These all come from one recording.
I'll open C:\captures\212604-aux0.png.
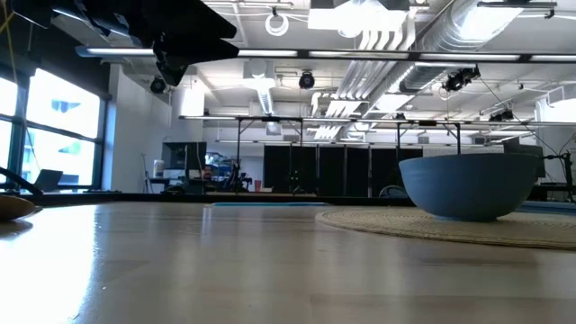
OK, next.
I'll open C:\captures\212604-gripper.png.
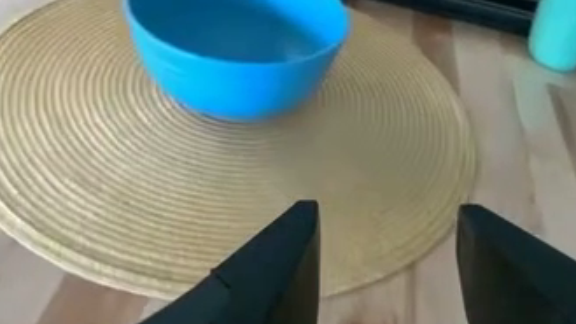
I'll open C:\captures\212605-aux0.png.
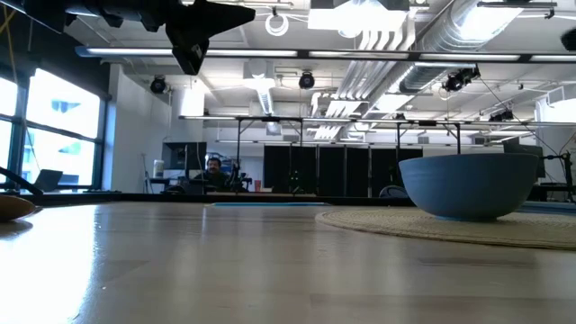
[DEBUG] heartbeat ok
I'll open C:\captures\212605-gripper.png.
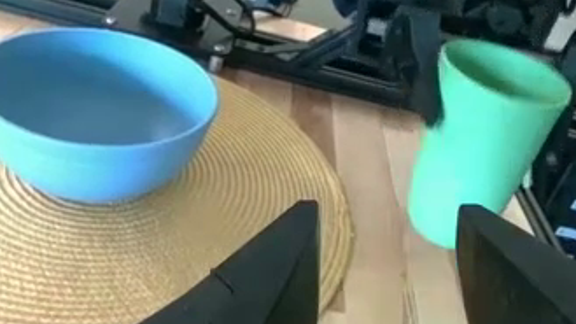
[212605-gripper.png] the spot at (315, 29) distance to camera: 0.719 meters
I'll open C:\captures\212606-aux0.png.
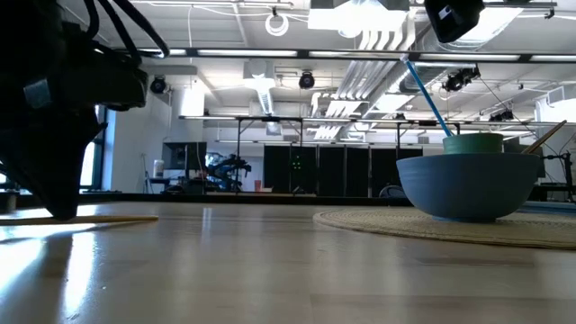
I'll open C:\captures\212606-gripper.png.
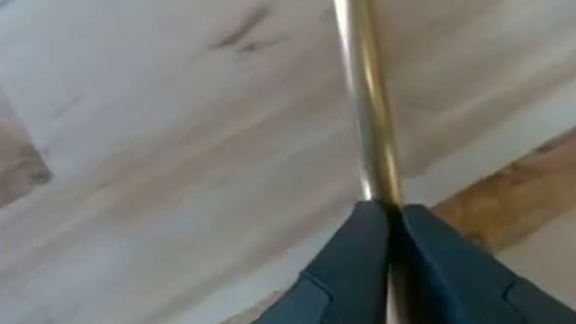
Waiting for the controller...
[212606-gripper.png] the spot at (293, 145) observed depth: 0.116 meters
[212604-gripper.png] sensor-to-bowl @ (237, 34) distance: 0.450 meters
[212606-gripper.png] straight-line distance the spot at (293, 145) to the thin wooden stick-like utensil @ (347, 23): 0.027 meters
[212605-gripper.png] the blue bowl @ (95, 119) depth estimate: 0.436 meters
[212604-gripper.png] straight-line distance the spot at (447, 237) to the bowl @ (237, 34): 0.226 meters
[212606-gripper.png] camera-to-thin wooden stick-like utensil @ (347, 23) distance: 0.106 meters
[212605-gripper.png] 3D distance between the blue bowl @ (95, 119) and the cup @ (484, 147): 0.282 meters
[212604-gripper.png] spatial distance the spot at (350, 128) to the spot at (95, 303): 0.214 meters
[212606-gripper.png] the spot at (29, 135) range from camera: 0.120 meters
